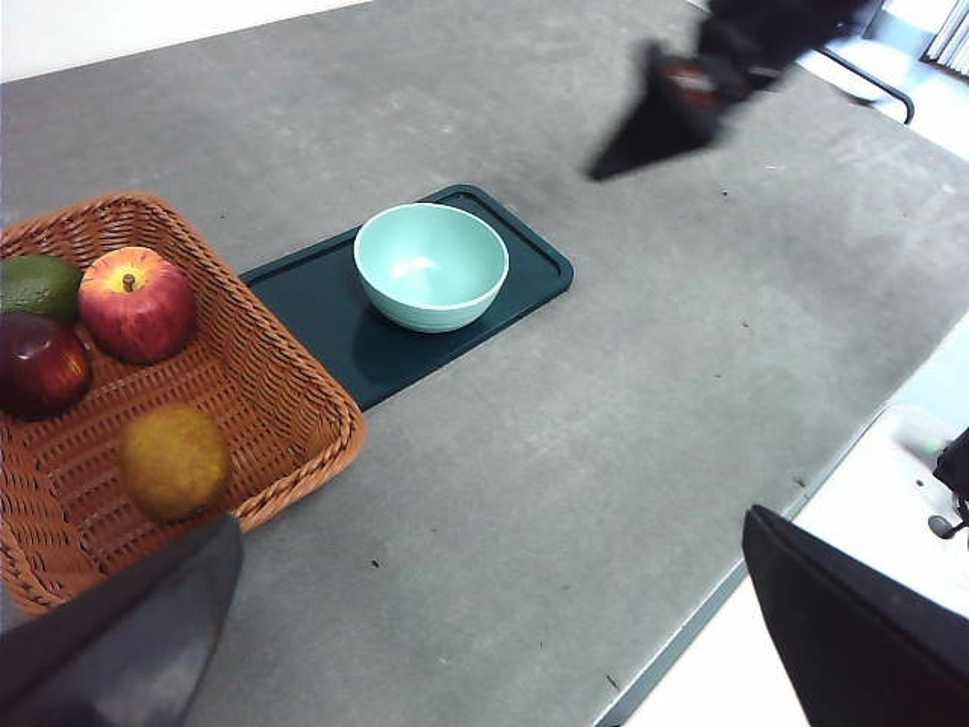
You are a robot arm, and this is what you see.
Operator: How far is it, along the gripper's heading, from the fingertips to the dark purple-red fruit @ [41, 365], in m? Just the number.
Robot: 0.284
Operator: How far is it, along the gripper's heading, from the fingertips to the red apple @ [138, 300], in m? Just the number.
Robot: 0.320
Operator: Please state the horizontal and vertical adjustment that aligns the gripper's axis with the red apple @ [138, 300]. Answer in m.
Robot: left 0.228, down 0.044
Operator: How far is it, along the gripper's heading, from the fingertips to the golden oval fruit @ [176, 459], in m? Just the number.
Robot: 0.245
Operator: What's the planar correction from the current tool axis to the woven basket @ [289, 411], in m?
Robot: left 0.137, down 0.117
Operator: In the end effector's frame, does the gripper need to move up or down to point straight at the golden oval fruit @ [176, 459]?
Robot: down
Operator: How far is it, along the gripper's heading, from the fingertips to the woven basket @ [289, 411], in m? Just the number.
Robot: 0.310
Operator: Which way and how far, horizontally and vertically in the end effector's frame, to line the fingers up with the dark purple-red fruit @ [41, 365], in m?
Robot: left 0.275, down 0.075
